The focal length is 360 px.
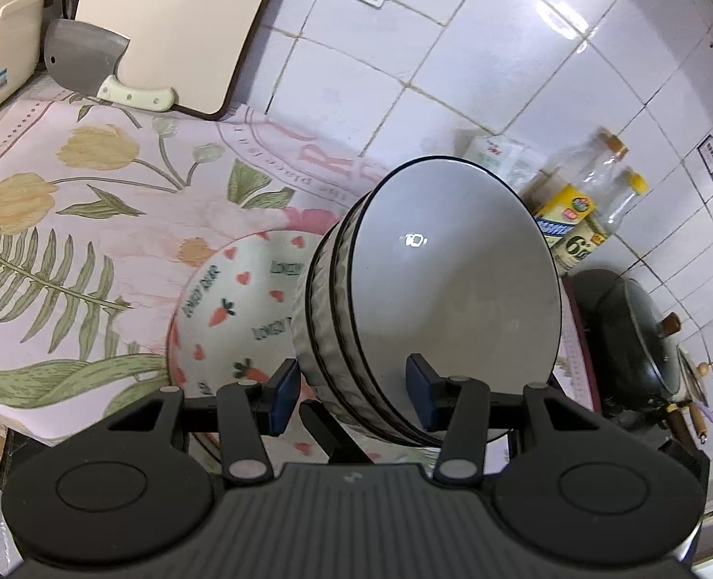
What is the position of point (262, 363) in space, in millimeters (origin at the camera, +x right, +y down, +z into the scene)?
(-68, 54, 253)

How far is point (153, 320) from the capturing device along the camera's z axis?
0.825ft

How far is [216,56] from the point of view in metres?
0.33

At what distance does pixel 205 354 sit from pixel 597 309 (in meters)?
0.65

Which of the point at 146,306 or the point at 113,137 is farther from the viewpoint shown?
the point at 113,137

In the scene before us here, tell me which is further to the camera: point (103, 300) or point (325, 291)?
point (103, 300)

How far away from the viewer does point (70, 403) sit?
187 millimetres

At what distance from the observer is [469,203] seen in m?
0.17

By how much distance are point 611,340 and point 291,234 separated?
550mm

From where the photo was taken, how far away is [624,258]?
59.7cm

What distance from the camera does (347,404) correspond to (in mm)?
136

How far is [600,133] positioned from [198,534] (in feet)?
1.95

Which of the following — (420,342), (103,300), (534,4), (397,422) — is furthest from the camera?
(534,4)

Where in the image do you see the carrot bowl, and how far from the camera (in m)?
(231, 317), 0.259 m

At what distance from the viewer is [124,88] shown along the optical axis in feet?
1.07

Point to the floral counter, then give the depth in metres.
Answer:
[82, 255], 0.243 metres

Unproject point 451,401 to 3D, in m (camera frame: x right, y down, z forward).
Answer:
(0.030, 0.035, 0.106)

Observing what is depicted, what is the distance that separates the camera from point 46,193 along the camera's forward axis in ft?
0.80

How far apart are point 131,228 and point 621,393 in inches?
29.38
